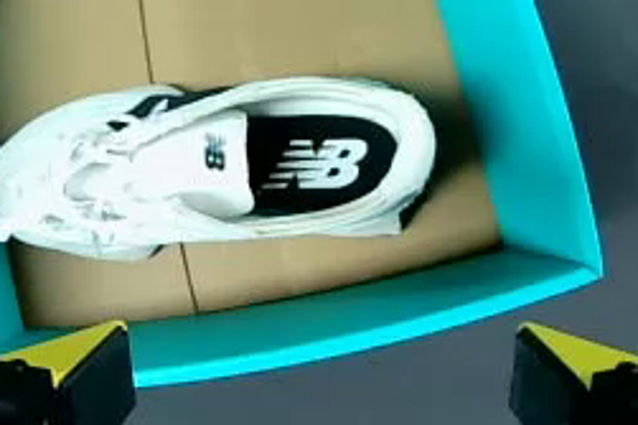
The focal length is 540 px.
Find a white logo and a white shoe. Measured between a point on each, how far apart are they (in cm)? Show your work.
White logo: at (326, 166), depth: about 30.6 cm
White shoe: at (118, 174), depth: about 27.1 cm
Gap in the image plane: about 11.2 cm
Depth gap = 30.6 - 27.1 = 3.5 cm
Distance = sqrt(gap in the image plane^2 + depth gap^2) = sqrt(11.2^2 + 3.5^2) = 11.7 cm
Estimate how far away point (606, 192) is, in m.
0.349
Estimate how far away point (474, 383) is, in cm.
33.6
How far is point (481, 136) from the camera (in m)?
0.342
